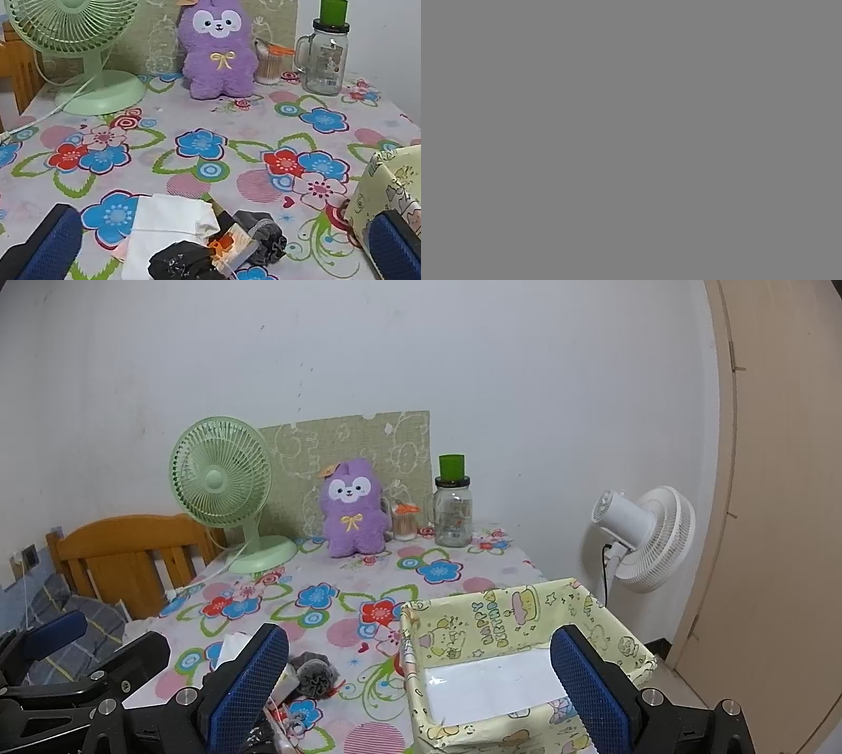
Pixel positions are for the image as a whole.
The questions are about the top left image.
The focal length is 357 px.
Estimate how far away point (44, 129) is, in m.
0.52
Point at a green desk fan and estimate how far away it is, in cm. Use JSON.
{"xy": [74, 4], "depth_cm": 44.9}
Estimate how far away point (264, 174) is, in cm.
44.6
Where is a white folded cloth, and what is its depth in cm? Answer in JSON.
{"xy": [163, 226], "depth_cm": 28.9}
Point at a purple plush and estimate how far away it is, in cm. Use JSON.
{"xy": [219, 47], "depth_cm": 62.8}
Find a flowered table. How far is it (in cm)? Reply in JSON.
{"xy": [250, 142], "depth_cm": 51.6}
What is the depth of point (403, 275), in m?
0.08
